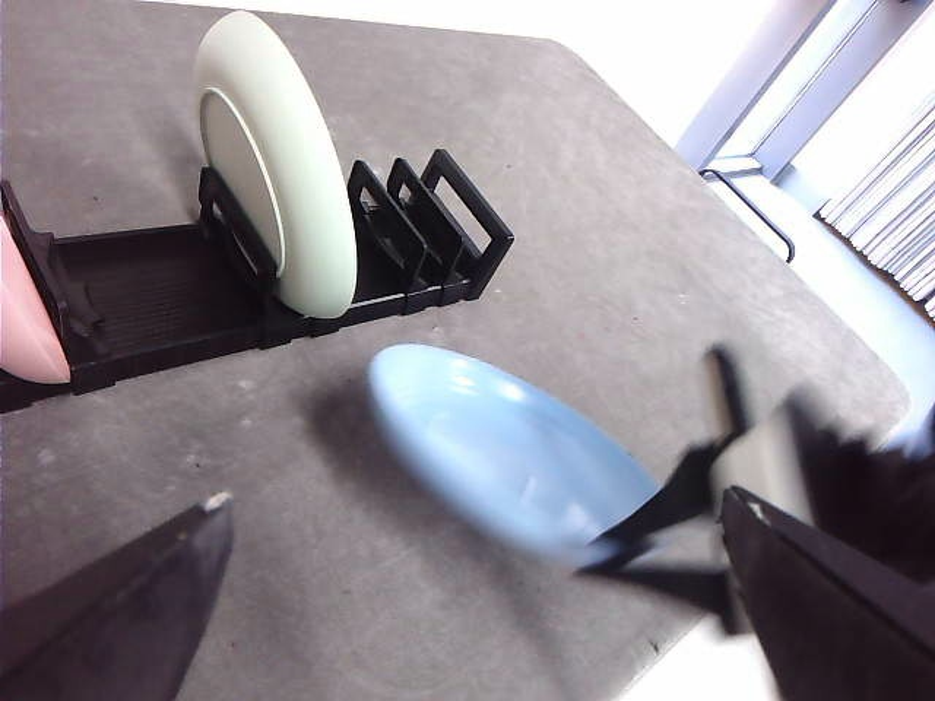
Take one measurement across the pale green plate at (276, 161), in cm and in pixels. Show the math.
Physical span ~ 18.3 cm
Opposite edges: (210, 30), (349, 306)
Span in the image = sqrt((349 - 210)**2 + (306 - 30)**2) = 309 px
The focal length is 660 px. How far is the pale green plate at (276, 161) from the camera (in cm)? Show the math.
Depth = focal length * physical span / span in the image = 660 * 18.3 / 309 = 39.1 cm
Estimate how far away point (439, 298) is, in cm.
59.2
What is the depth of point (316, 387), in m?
0.49
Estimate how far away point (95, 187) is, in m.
0.52
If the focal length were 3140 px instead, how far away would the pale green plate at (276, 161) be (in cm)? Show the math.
Depth = focal length * physical span / span in the image = 3140 * 18.3 / 309 = 186.0 cm
